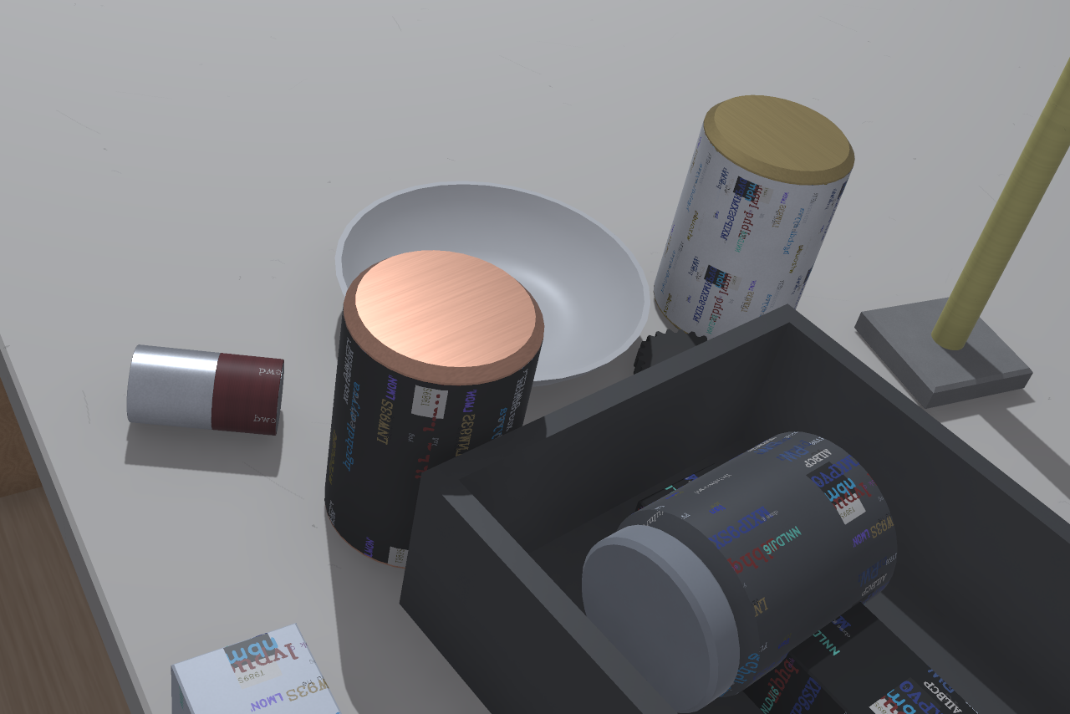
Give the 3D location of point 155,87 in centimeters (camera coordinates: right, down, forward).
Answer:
(-22.0, -15.7, 73.9)

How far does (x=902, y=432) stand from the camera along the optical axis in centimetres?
52.3

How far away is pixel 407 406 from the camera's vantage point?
1.469 feet

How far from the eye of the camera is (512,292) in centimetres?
47.6

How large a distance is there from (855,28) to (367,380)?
657mm

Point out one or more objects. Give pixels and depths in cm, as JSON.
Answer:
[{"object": "battery", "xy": [205, 390], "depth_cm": 52.5}]

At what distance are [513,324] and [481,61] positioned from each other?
411mm

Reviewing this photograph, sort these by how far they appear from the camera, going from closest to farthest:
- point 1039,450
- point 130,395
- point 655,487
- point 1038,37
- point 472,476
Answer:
point 472,476 → point 130,395 → point 655,487 → point 1039,450 → point 1038,37

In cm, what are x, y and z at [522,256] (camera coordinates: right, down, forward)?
(-0.7, -5.3, 66.5)

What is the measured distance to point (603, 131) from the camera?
79.1 cm

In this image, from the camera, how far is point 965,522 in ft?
1.684

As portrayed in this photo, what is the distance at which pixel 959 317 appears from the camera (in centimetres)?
64.6

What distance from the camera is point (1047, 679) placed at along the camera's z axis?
50.7 centimetres

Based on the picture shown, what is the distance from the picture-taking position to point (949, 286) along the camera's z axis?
730 millimetres

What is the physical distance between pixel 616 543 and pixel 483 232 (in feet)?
0.841

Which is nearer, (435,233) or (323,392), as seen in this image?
(323,392)

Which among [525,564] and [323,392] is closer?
[525,564]

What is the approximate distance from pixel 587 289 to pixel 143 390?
0.231 m
